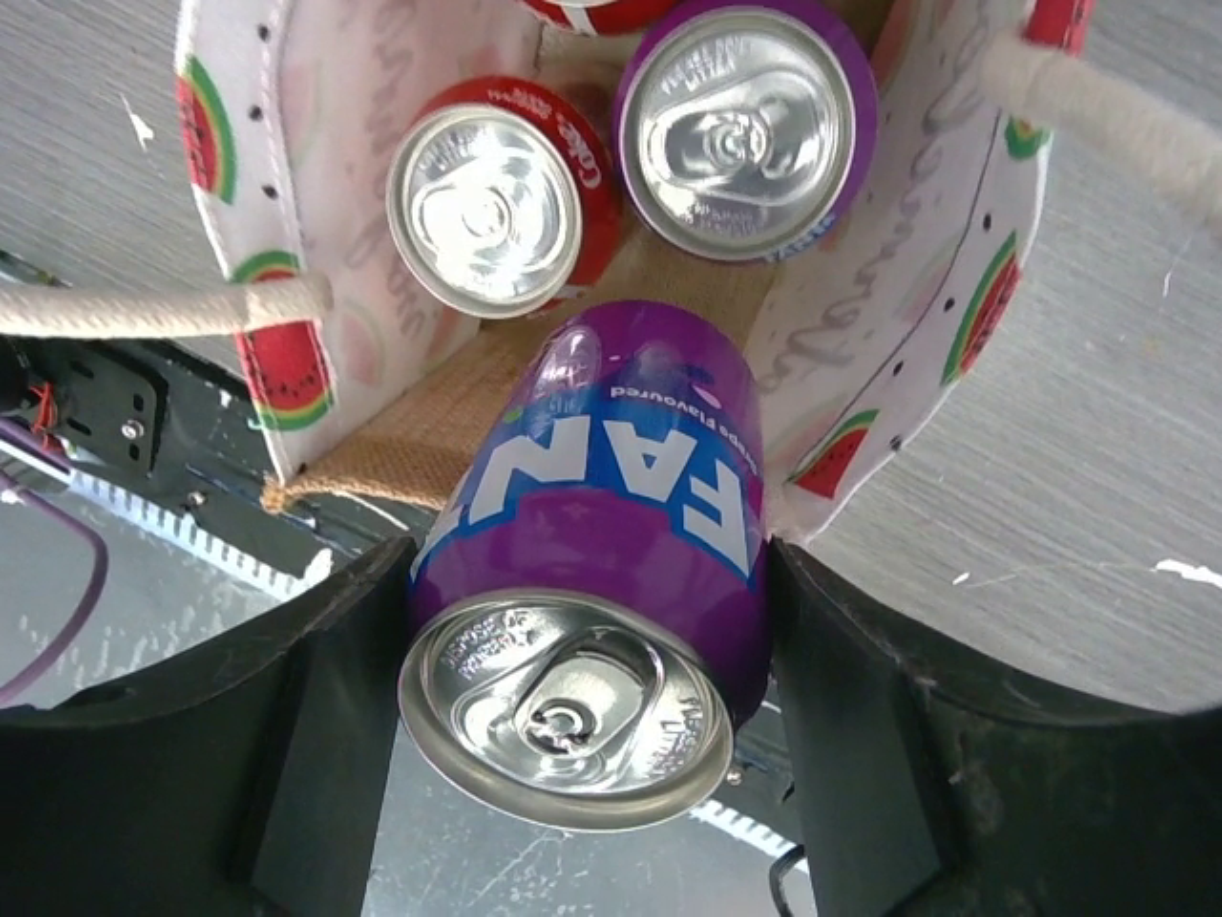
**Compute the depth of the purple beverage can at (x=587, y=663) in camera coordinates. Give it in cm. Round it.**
11 cm

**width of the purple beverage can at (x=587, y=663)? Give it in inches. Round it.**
2 in

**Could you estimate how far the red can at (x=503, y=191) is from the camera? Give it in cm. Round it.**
19 cm

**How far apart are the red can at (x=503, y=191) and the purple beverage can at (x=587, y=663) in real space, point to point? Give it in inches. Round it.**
5 in

